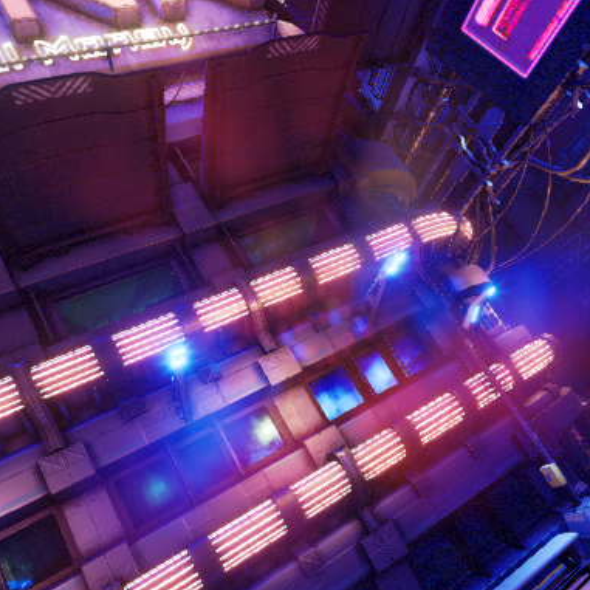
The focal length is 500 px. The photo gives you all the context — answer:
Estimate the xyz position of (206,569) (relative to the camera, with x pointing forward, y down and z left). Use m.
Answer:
(8.87, 5.09, 1.61)

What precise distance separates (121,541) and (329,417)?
5419 mm

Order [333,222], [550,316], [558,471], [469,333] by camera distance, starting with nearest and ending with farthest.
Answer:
[558,471] → [469,333] → [333,222] → [550,316]

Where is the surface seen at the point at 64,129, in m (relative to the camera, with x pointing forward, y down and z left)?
(10.15, -3.16, 4.44)

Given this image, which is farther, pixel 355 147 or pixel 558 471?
pixel 355 147

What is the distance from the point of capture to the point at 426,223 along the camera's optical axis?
14310 mm

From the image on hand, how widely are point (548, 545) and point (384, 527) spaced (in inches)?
145

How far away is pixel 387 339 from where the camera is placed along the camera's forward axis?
1321cm

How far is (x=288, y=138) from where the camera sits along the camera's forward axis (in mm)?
13881

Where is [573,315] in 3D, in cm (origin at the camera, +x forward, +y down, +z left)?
(4305, 191, -2500)

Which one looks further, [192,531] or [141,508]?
[141,508]

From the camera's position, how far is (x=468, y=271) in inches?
592

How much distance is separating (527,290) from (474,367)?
113 ft

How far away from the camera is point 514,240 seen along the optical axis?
46.0m

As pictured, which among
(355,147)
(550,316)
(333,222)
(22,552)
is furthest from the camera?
(550,316)

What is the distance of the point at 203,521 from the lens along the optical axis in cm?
1009

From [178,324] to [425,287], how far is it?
22.7ft

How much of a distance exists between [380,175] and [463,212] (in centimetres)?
678

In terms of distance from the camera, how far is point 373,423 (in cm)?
1182

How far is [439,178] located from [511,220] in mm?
29322

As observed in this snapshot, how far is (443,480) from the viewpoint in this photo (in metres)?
11.4

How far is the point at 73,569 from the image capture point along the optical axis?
383 inches
